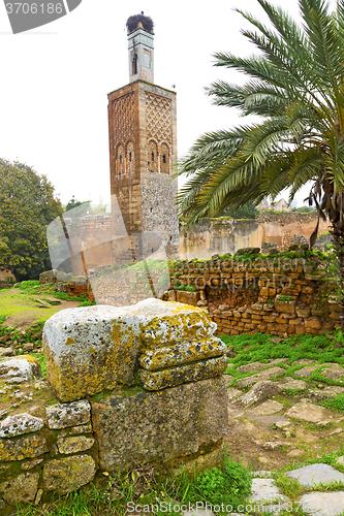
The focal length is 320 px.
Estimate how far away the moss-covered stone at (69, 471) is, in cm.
147.1
